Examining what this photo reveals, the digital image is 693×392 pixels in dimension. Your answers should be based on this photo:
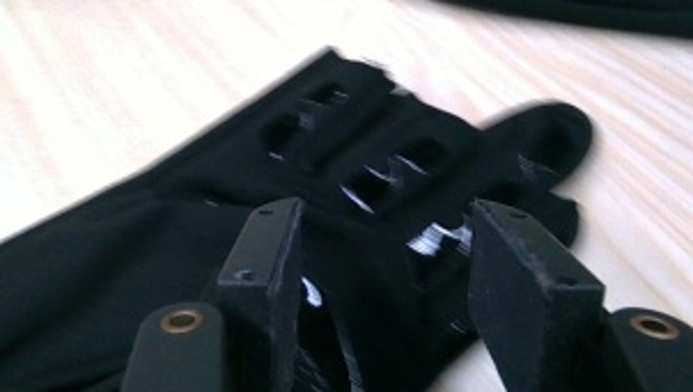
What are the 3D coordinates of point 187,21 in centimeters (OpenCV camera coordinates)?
(-6.1, -6.7, 18.9)

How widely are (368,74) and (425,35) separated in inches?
1.93

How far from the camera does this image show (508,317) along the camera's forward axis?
82mm

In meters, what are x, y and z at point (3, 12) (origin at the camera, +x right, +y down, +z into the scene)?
(-0.135, -0.072, 0.193)

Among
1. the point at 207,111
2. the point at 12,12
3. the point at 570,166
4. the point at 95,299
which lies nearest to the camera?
the point at 95,299

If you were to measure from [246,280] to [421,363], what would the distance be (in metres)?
0.07

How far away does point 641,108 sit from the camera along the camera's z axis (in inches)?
6.82

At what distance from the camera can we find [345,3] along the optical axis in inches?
7.67

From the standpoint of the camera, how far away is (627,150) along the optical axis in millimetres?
165

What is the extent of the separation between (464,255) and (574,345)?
0.06 metres

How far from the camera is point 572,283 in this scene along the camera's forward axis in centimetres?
7.0

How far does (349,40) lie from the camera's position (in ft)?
0.61

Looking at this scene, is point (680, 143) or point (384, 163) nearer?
point (384, 163)

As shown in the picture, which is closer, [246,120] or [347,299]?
[347,299]

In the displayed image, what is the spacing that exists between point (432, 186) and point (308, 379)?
0.06 metres

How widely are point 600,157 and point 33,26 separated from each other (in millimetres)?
211

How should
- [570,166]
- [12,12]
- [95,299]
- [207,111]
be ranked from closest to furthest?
[95,299], [570,166], [207,111], [12,12]

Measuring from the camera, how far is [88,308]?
122 mm

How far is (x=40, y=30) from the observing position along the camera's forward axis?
0.615 ft

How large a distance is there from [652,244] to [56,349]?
163 mm

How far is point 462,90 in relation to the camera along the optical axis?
175 mm

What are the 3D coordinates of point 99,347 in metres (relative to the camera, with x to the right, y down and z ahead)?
(-0.054, 0.033, 0.107)
